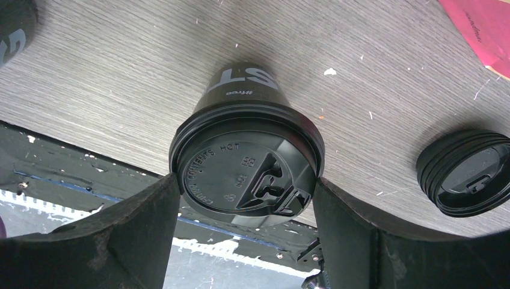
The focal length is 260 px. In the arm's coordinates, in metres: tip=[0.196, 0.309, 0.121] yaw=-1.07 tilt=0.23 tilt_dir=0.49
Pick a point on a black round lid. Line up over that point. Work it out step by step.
Black round lid: pixel (462, 164)
Spot straight below the gripper: (246, 179)
Gap right in the image ≈ 0.212 m
Gap up in the image ≈ -0.060 m (measured in the arm's xy plane; from this camera angle, the point appears above the landing spot)
Image right, in the arm's axes = (cos(yaw), sin(yaw)) = (cos(-1.07), sin(-1.07)) = (0.480, -0.877)
Image up, in the arm's axes = (-sin(yaw), cos(yaw)) = (0.877, 0.480)
Move = gap right * image right + gap up * image up = 0.212 * (0.480, -0.877) + (-0.060) * (0.877, 0.480) = (0.049, -0.215) m
New position = tip + move = (0.196, 0.309) + (0.049, -0.215) = (0.245, 0.094) m
Distance to move = sqrt(0.049^2 + (-0.215)^2) = 0.221 m
Lined up to begin with (within 0.02 m)? 0.221 >= 0.02, so no
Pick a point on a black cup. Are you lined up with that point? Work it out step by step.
Black cup: pixel (246, 149)
Spot straight below the gripper: (246, 179)
Gap right in the image ≈ 0.001 m
Gap up in the image ≈ 0.028 m
Image right, in the arm's axes = (cos(yaw), sin(yaw)) = (cos(-1.07), sin(-1.07)) = (0.480, -0.877)
Image up, in the arm's axes = (-sin(yaw), cos(yaw)) = (0.877, 0.480)
Move = gap right * image right + gap up * image up = 0.001 * (0.480, -0.877) + 0.028 * (0.877, 0.480) = (0.025, 0.013) m
New position = tip + move = (0.196, 0.309) + (0.025, 0.013) = (0.221, 0.322) m
Distance to move = sqrt(0.025^2 + 0.013^2) = 0.028 m
Lined up (within 0.02 m)? 0.028 >= 0.02, so no
